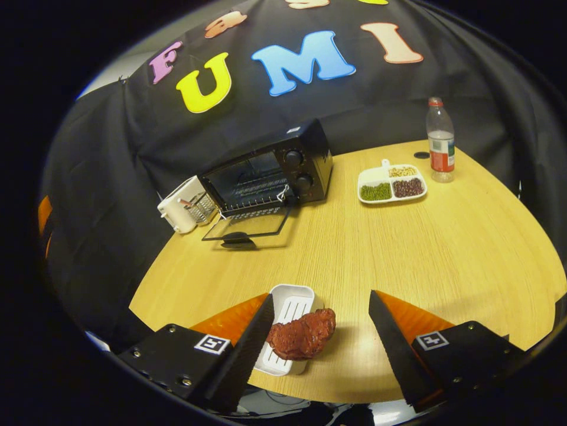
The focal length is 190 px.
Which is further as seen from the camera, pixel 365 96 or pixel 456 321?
pixel 365 96

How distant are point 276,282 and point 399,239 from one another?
8.37 inches

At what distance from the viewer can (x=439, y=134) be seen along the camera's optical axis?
232 millimetres

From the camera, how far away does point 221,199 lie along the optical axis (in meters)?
0.543

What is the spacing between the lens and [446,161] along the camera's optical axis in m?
0.258

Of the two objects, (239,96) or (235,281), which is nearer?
(235,281)

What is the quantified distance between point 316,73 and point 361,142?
335 mm

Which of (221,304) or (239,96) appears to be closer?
(221,304)

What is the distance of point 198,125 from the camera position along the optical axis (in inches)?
28.99

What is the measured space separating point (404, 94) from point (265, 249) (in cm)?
68.3

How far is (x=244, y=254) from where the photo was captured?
1.314 feet

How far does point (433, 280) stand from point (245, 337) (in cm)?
22.5

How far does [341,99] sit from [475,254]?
2.050ft

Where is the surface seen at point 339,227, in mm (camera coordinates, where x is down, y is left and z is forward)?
(30, -102, 336)

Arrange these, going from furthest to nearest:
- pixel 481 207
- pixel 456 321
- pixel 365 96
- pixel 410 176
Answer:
pixel 365 96, pixel 410 176, pixel 481 207, pixel 456 321

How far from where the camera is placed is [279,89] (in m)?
0.551

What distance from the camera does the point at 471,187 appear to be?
0.237 m

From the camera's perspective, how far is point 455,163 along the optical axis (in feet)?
1.041

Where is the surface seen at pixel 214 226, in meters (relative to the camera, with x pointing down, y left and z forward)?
(0.042, 0.195, 0.509)

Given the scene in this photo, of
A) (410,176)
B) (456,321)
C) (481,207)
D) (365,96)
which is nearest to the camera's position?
(456,321)

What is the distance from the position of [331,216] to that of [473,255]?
0.277 meters

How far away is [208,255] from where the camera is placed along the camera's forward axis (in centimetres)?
46.8

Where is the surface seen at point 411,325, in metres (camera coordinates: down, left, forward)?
(0.073, -0.068, 0.070)
